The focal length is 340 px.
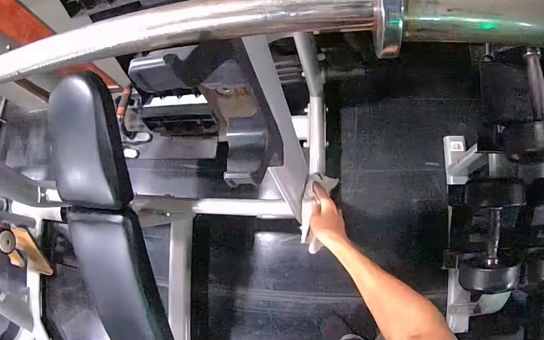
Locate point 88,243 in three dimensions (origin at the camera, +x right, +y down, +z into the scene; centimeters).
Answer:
(-55.4, 23.0, 90.6)

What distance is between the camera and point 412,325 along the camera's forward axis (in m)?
0.399

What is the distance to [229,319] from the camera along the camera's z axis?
1.327 m

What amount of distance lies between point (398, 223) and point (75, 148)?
1144 millimetres

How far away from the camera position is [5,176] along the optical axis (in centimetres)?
170.8

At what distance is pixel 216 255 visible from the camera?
138.0 centimetres

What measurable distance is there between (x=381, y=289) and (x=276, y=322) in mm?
936

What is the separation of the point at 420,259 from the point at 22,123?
250.1 cm

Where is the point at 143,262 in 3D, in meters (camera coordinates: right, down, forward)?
(-0.379, 0.276, 0.928)

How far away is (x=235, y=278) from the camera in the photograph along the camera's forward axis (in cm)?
136.8

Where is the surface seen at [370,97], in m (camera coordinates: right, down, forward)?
(0.426, -0.311, 1.411)

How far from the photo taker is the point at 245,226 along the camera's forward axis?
140.2 cm

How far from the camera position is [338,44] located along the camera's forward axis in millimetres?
1199

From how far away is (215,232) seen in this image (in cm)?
140.2

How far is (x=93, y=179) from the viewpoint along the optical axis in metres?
0.821
